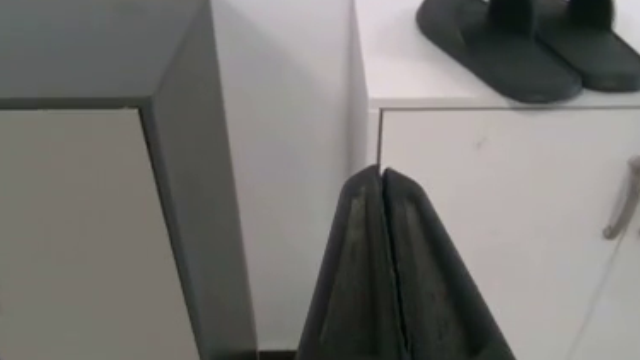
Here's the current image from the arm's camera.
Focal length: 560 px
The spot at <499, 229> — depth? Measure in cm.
49.0
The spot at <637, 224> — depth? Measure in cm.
49.0
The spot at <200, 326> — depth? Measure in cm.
55.7
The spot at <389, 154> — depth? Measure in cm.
43.7
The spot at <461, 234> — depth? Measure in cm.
49.1
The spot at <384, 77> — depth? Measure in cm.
43.9
